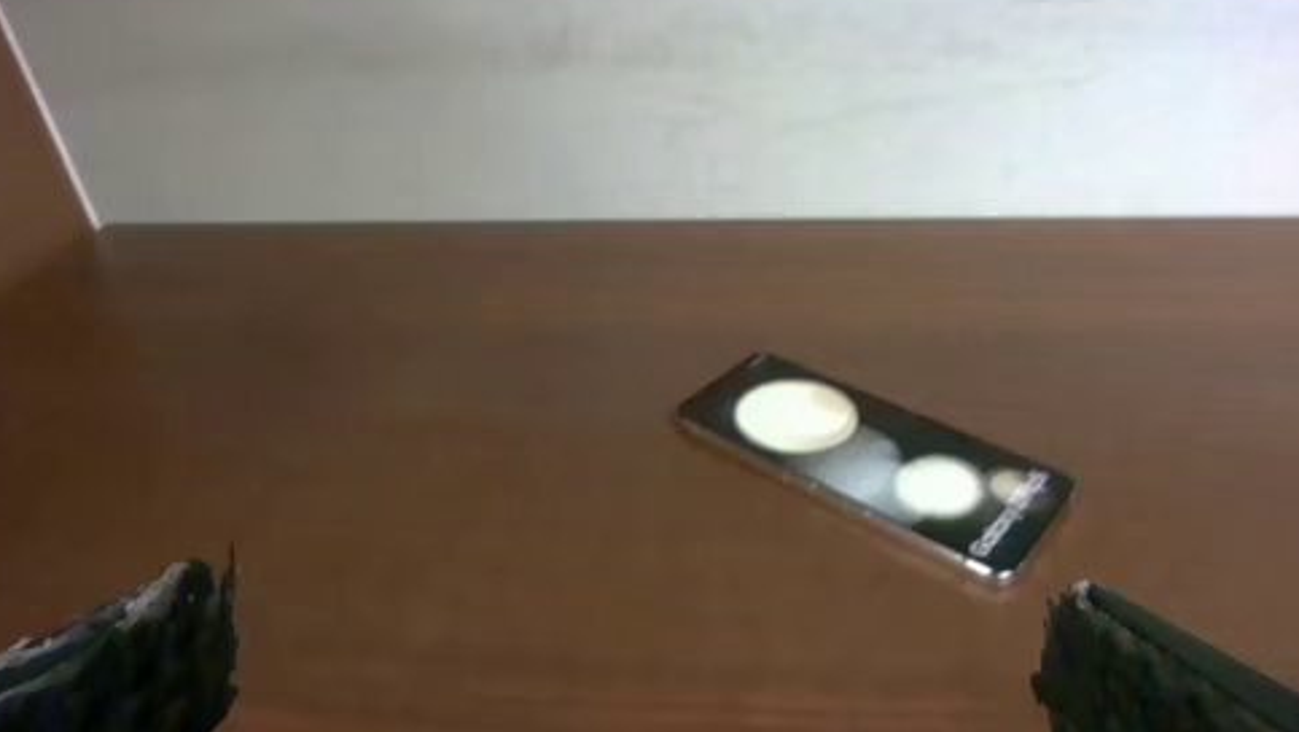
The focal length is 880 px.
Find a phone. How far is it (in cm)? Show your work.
Location: (902, 472)
Edges: (719, 376), (1043, 535)
Span in the image = √((1043 − 719)² + (535 − 376)²) = 361 px
Actual span ≈ 16.7 cm
Distance from the camera = focal length × actual span ÷ span in the image = 880 × 16.7 ÷ 361 = 40.7 cm
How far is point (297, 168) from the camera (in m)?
0.667
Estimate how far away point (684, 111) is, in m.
0.599
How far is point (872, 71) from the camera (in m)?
0.566
